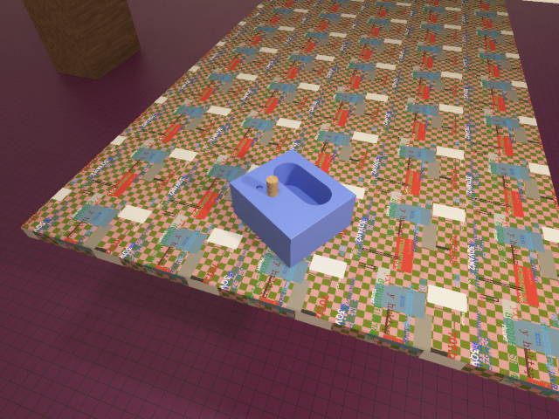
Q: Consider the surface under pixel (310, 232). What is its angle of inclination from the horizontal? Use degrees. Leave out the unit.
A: 89
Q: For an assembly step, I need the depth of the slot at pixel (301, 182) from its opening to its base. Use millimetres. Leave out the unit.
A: 52
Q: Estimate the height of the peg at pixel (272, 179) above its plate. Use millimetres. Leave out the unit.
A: 29
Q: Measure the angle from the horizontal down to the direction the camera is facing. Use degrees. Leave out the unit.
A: 47
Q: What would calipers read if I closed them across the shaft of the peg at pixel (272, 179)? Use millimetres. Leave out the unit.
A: 17
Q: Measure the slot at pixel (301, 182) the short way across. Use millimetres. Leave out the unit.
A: 50
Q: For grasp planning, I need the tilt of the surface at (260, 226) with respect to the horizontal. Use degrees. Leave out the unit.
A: 90
